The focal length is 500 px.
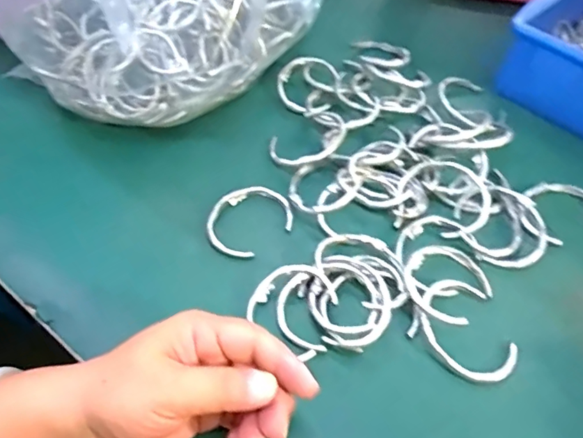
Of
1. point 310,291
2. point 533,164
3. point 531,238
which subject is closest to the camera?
point 310,291

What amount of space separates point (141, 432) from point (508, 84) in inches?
16.62

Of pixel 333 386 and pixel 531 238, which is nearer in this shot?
pixel 333 386

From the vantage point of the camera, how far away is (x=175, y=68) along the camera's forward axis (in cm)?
40.5

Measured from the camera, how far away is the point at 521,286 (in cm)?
36.2

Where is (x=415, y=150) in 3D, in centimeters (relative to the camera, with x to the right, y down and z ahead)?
(10.1, -5.7, 42.2)

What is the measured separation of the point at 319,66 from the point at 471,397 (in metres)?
0.333

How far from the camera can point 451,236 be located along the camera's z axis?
382 mm

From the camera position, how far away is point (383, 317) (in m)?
0.322

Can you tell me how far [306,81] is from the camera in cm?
47.8

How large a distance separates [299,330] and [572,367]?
17.2 cm

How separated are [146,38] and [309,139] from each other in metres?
0.160

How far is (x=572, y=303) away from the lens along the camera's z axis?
35.8cm

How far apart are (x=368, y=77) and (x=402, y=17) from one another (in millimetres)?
167

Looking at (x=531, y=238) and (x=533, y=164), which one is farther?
(x=533, y=164)

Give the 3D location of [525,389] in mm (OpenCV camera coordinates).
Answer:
(141, 104, 318)

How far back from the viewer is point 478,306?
0.347m

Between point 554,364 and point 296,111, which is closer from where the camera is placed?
point 554,364

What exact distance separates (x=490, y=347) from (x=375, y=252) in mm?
95

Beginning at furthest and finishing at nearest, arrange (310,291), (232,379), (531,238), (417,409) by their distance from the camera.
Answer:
(531,238) > (310,291) > (417,409) > (232,379)

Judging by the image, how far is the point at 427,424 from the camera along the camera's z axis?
0.303 metres

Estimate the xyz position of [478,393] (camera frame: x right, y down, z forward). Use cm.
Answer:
(11.2, 10.6, 31.4)

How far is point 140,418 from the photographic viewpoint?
23.4 cm
